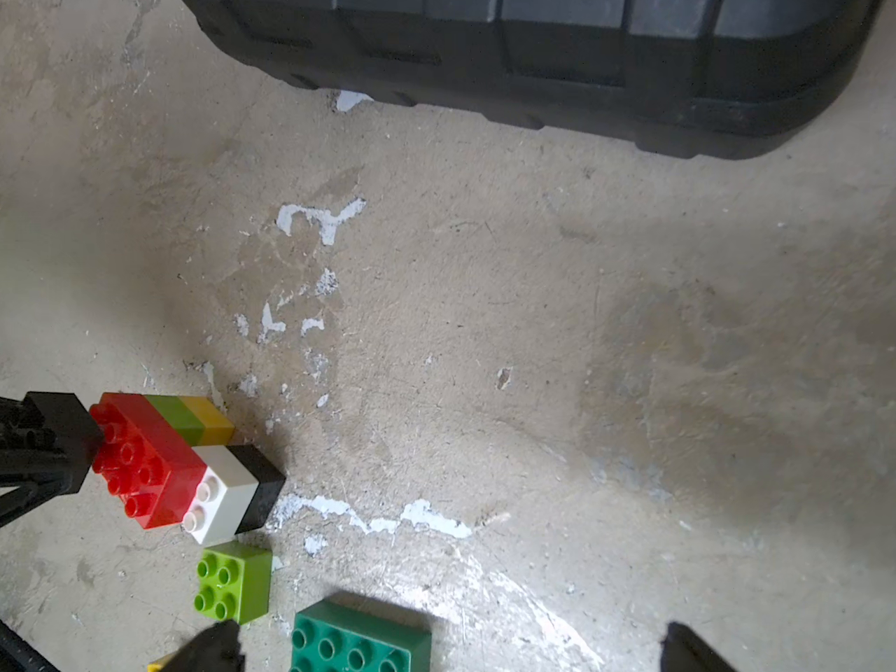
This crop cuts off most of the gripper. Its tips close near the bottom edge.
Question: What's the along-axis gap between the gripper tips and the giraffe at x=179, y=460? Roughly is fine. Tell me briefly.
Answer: Close to 118 mm.

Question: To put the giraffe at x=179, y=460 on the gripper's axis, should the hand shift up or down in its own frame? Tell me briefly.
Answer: It's down.

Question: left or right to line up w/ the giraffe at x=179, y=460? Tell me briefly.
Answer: It's left for the giraffe at x=179, y=460.

